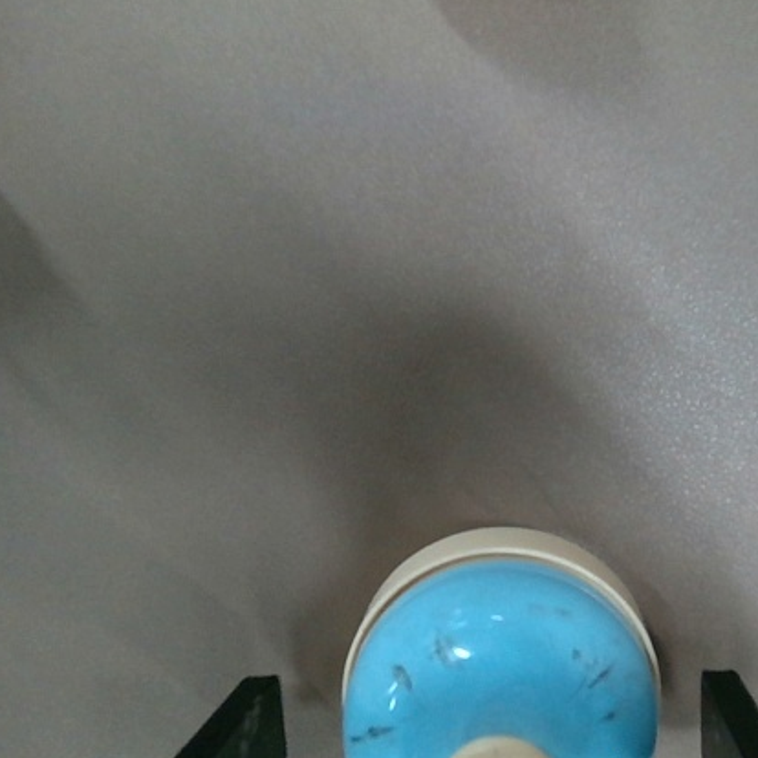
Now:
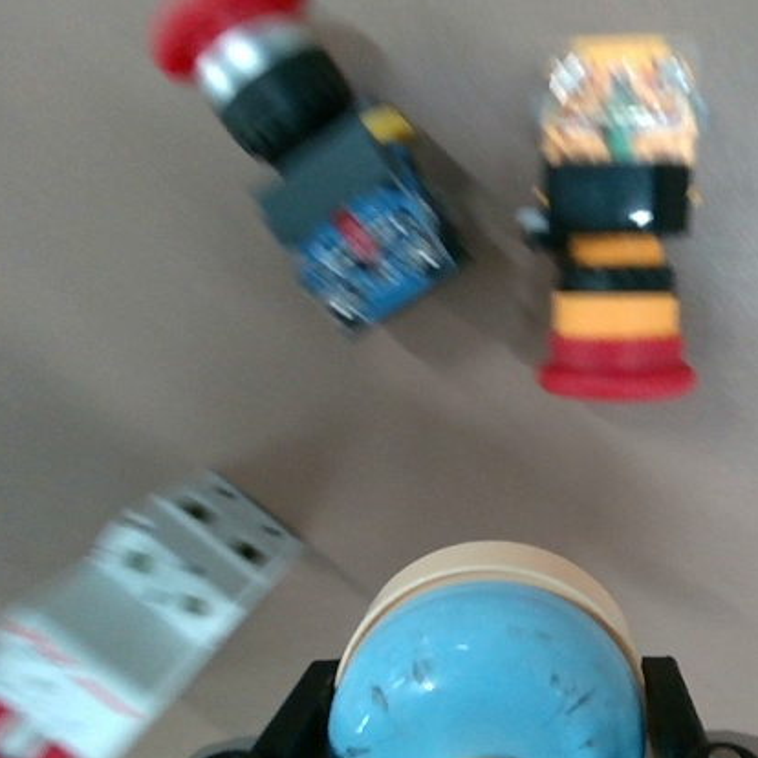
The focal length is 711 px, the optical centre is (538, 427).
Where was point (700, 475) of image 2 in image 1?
[585, 142]
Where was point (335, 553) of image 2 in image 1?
[2, 165]
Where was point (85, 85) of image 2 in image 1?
out of view
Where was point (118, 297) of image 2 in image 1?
out of view
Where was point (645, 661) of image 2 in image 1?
on the gripper
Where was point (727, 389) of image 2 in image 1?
[644, 17]
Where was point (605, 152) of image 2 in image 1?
out of view
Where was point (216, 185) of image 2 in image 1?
out of view
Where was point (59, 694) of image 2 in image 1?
out of view
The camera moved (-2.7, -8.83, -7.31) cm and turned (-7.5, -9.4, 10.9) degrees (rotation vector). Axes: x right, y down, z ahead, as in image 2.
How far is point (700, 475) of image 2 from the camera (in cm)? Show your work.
Same point in image 1: (585, 142)
Lens distortion: small
Corrected for the turn = (585, 142) rotated by (7.5, 9.4, -10.9) degrees = (641, 5)
Shift in y = 5 - 475 = -470 px
Pixels from centre = 5 - 427 = -422 px
Depth = (focal length * move down - pixels from centre * move ahead) / shift = (711 * (-8.83) - (-422) * (-7.31)) / (-470) = (-6278.13 - 3084.82) / (-470) = -9362.95 / (-470) = 19.9 cm
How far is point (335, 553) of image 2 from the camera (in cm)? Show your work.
Same point in image 1: (2, 165)
Lens distortion: small
Corrected for the turn = (2, 165) rotated by (7.5, 9.4, -10.9) degrees = (103, 181)
Shift in y = 181 - 553 = -372 px
Pixels from centre = 181 - 427 = -246 px
Depth = (focal length * move down - pixels from centre * move ahead) / shift = (711 * (-8.83) - (-246) * (-7.31)) / (-372) = (-6278.13 - 1798.26) / (-372) = -8076.39 / (-372) = 21.7 cm
